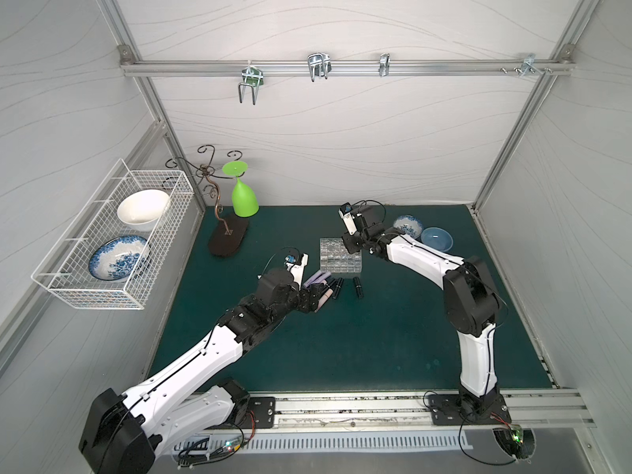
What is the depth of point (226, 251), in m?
1.079
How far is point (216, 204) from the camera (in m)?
0.990
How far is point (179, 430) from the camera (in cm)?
49.9
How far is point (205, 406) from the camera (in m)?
0.572
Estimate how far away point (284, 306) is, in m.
0.642
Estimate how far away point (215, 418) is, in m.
0.596
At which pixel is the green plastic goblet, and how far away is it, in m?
(245, 204), 0.944 m
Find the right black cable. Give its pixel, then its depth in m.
(423, 397), 0.744 m
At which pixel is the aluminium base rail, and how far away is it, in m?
(295, 414), 0.757 m
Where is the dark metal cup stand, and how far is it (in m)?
(226, 240), 1.101 m
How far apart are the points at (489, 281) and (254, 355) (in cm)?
47.5
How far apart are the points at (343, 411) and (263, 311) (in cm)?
39.6
